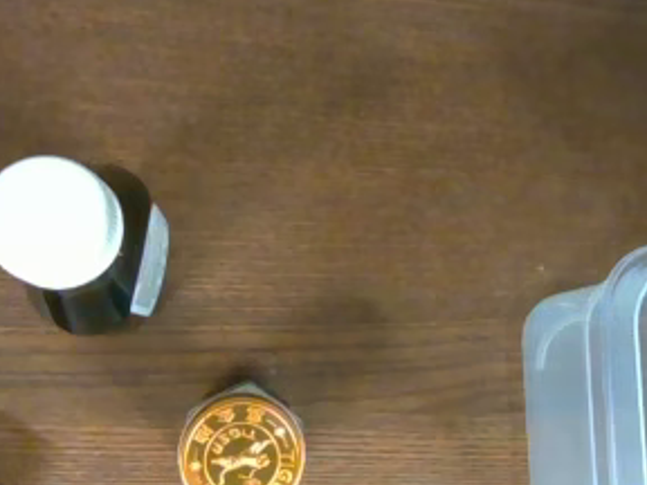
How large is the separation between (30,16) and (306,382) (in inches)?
6.96

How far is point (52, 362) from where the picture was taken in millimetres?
275

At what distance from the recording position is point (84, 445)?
0.27 metres

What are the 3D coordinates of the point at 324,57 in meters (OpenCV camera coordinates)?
(0.001, -0.075, 0.303)

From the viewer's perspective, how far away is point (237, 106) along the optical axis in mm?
296

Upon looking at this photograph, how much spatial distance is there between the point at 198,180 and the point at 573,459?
0.19 meters

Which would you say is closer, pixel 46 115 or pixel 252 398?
pixel 252 398

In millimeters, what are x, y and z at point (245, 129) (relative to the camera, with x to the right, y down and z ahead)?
(-30, -44, 295)

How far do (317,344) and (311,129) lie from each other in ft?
0.28

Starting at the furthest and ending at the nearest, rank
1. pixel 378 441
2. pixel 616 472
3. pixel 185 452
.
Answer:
pixel 378 441 > pixel 185 452 > pixel 616 472

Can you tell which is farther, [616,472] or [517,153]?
[517,153]

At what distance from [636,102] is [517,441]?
156 mm

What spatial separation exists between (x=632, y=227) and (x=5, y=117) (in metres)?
0.26

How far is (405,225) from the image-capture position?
0.30 meters

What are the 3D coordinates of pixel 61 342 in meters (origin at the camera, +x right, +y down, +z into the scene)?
(-0.097, 0.038, 0.276)

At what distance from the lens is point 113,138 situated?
0.29 meters

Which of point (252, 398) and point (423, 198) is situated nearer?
point (252, 398)

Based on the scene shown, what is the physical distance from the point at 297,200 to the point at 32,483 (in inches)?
5.71

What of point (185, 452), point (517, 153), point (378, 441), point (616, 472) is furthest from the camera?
point (517, 153)

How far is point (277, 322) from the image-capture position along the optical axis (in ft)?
0.94

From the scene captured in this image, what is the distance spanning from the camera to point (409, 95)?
0.999ft

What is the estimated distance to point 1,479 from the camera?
0.27 metres

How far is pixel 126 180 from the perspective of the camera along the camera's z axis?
0.905 feet
